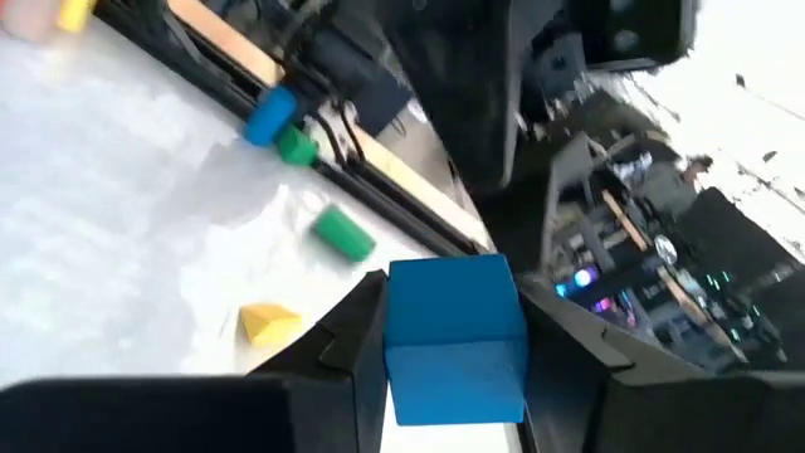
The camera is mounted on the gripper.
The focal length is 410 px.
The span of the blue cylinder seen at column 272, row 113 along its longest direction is 6.8 cm.
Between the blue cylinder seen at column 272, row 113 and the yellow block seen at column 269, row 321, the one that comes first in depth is the yellow block.
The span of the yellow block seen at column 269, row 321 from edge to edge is 3.7 cm.
